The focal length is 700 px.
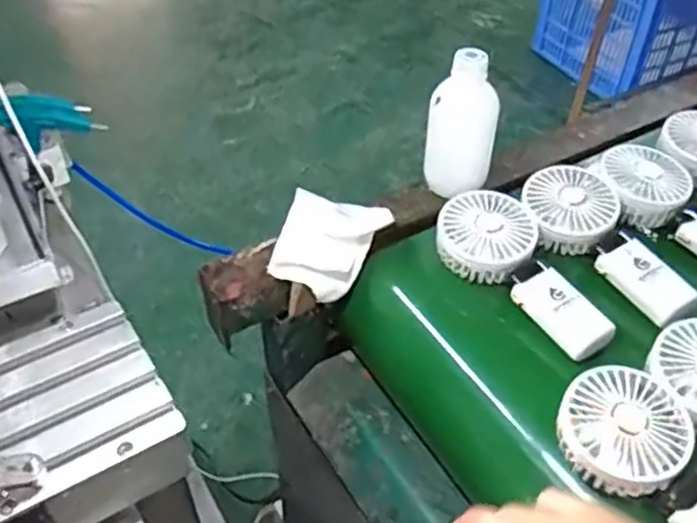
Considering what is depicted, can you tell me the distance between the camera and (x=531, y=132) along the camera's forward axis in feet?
6.83

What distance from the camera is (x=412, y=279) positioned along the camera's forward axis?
26.20 inches

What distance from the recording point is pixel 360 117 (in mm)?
2126

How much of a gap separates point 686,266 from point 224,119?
1645 millimetres

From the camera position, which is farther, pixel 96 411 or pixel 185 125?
pixel 185 125

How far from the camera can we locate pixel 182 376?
57.20 inches

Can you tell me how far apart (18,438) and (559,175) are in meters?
0.51

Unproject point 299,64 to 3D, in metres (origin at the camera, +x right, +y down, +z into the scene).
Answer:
(-0.161, -0.648, 2.309)

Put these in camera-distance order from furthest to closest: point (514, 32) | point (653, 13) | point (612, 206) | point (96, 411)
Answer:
1. point (514, 32)
2. point (653, 13)
3. point (612, 206)
4. point (96, 411)

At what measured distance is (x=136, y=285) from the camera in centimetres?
161.4

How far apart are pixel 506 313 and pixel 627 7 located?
170.2 centimetres

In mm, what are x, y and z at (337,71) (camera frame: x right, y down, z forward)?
(-36, -625, 2306)

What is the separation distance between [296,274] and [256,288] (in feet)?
0.13

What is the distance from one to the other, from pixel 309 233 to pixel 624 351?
0.30 m

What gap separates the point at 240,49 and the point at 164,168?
606mm

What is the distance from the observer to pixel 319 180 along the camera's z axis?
6.511 feet

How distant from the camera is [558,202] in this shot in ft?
2.15

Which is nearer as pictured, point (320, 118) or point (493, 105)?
point (493, 105)

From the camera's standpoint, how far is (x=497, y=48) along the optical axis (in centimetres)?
244.7

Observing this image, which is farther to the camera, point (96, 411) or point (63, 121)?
point (63, 121)

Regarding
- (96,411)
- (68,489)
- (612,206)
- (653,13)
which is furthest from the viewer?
(653,13)

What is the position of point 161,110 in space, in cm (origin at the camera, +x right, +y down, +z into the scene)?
(-55.6, -44.7, 208.8)

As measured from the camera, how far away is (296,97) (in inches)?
86.13
